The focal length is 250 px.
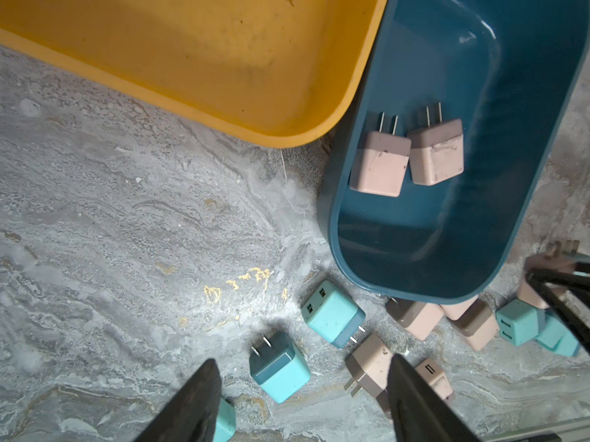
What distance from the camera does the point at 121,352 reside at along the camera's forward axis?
0.683 ft

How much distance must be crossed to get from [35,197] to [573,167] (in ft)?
1.712

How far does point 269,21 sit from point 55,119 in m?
0.158

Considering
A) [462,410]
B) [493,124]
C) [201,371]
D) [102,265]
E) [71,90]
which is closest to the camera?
[201,371]

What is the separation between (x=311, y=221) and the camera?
0.223 meters

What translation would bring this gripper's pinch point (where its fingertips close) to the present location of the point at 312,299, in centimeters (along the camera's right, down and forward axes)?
(1.3, 1.7, 13.6)

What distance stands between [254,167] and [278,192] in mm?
28

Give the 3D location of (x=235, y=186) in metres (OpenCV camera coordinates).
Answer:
(-0.048, -0.026, 0.203)

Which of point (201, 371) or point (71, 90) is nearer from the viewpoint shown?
point (201, 371)

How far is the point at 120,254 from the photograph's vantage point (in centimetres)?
19.4

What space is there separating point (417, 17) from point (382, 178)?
0.433 feet

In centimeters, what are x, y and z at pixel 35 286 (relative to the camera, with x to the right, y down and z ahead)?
(-18.8, 4.5, 18.6)

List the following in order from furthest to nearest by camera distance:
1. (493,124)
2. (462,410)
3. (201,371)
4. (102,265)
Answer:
(462,410) → (493,124) → (102,265) → (201,371)

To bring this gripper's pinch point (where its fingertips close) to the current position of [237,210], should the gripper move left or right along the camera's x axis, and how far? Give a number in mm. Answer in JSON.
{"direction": "left", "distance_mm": 51}

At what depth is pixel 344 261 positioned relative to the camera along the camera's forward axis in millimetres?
159

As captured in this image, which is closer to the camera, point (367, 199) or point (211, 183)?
point (211, 183)

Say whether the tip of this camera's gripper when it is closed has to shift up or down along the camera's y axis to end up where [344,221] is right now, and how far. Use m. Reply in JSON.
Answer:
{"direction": "up", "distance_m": 0.051}

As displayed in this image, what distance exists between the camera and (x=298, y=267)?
0.752 feet

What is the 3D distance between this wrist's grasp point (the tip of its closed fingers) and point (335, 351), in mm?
186

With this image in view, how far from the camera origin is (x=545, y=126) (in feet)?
0.623

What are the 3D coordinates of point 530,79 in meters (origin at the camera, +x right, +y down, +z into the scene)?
(0.201, -0.113, 0.206)

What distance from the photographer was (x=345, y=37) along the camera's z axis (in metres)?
0.165

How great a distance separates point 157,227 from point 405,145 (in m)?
0.204

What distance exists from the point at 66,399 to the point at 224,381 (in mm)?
123

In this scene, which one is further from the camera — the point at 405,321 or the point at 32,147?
the point at 405,321

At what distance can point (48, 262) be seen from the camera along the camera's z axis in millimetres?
185

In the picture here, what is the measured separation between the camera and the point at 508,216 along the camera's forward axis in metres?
0.202
